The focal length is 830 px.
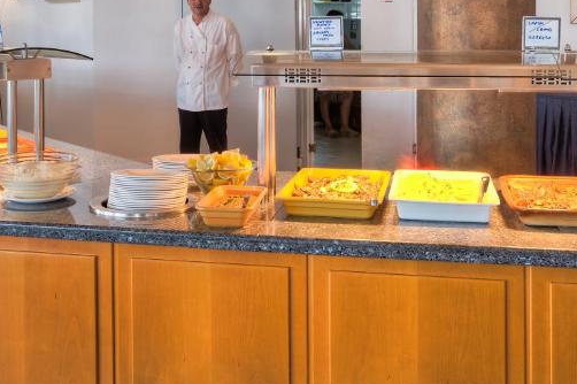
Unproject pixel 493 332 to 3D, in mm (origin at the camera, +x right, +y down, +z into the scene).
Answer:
(538, 366, 2182)

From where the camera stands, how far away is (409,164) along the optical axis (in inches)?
260

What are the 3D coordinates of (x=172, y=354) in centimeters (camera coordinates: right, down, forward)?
(-33, 47, 247)

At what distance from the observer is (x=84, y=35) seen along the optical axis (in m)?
7.98

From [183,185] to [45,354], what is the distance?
25.5 inches

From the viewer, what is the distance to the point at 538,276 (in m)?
2.13

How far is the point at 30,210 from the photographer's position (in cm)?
270

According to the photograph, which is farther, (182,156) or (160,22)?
(160,22)

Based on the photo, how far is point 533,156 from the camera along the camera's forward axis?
4169mm

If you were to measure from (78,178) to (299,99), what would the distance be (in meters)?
4.33

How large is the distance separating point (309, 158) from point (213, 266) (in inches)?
207

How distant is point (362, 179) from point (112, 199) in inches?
31.6

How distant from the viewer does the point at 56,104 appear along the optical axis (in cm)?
868

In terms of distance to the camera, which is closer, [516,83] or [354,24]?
[516,83]

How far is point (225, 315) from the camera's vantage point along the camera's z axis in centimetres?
240

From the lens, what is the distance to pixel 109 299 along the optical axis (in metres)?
2.51

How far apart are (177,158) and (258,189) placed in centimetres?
53

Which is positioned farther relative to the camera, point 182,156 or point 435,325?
point 182,156

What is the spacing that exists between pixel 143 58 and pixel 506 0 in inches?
180

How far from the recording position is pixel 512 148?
4087 millimetres

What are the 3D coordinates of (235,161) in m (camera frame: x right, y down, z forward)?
(-0.18, -0.10, 2.81)

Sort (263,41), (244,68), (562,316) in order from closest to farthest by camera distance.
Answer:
1. (562,316)
2. (244,68)
3. (263,41)

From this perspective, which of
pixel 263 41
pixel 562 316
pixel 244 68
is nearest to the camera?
pixel 562 316
